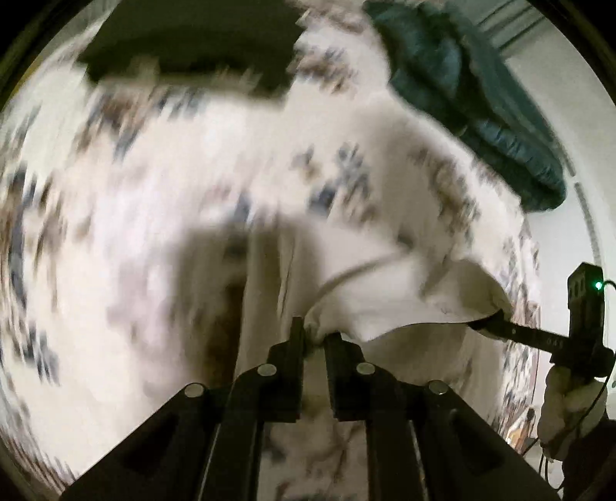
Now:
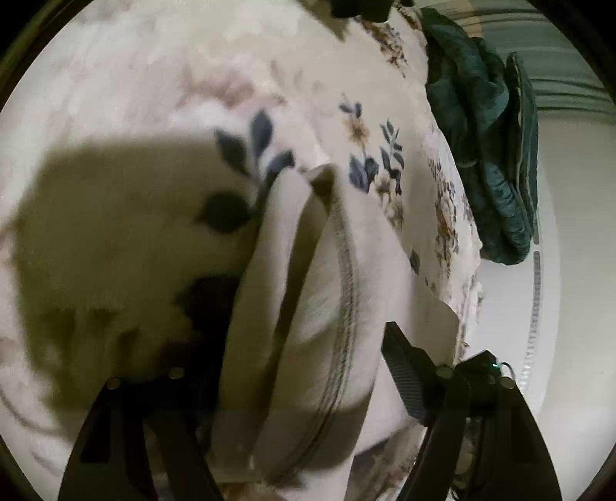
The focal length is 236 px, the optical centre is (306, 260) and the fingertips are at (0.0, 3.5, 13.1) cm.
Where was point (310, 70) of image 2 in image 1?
[265, 147]
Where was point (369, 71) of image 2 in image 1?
[315, 114]
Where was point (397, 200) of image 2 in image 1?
[366, 201]
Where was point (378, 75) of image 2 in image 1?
[325, 111]
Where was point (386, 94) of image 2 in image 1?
[337, 121]
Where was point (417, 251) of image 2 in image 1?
[409, 234]
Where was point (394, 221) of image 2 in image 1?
[366, 218]
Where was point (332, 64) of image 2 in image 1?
[280, 131]
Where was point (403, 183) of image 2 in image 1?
[373, 184]
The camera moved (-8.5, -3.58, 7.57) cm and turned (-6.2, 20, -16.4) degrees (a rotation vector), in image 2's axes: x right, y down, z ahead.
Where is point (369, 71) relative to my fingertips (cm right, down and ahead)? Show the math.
In image 1: (315, 114)
Lens distortion: too large to triangulate
Depth by eye ~ 17.7 cm
Right of the camera ~ 6.5 cm
Down from the camera ~ -19.2 cm
From the fingertips = (right, down, depth) - fingertips = (6.5, -19.2, 17.7) - (0.0, 3.5, 13.1) = (6.5, -22.7, 4.6) cm
Between the fingers? no
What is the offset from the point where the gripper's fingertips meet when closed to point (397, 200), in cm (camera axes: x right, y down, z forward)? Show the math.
In image 1: (366, 201)
Lens distortion: small
Corrected for the turn = (366, 201) rotated by (6.2, -20, 16.4) degrees = (302, 184)
Disparity in x = 302 - 397 = -95 px
Pixels from centre = 302 - 306 = -4 px
Depth = (focal length * move right - pixels from centre * move ahead) / disparity = (236 * (-8.5) - (-4) * 7.57) / (-95) = (-2006 - (-30.28)) / (-95) = -1975.72 / (-95) = 20.8 cm
Right of the camera ~ 8.7 cm
Down from the camera ~ -5.7 cm
From the fingertips = (right, down, depth) - fingertips = (8.7, -5.7, 20.8) - (0.0, 3.5, 13.1) = (8.7, -9.2, 7.7) cm
Between the fingers? no
